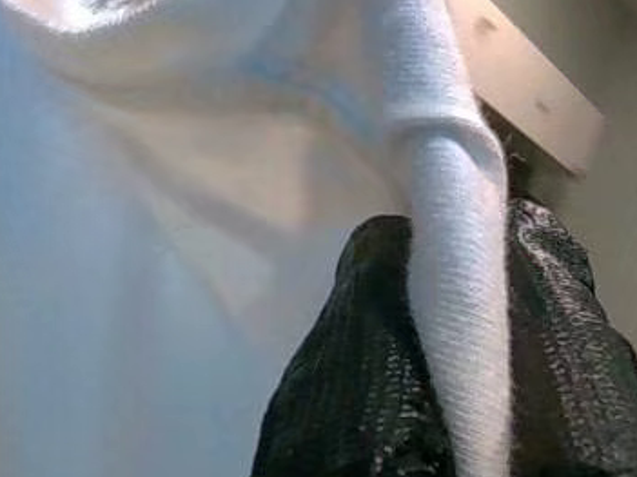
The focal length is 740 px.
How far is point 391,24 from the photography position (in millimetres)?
72

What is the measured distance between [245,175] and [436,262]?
63 mm

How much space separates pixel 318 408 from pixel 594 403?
0.89 inches

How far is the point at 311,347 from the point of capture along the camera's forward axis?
0.228ft

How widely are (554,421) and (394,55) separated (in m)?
0.04

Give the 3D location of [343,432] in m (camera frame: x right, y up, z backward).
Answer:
(0.002, -0.015, -0.060)

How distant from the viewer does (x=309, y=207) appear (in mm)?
114

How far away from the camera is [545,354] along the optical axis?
2.48 inches

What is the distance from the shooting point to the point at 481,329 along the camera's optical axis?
64 millimetres

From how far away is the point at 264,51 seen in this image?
99 millimetres

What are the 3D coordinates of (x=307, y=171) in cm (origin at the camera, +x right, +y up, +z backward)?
(-0.2, 1.0, -11.1)

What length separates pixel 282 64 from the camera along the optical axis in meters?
0.10

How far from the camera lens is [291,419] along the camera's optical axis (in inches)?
2.54

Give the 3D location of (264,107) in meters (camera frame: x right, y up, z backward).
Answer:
(-0.008, 0.020, -0.108)

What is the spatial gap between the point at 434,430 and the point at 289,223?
0.209ft

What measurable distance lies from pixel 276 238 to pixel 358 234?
0.05 m

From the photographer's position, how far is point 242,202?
127 mm
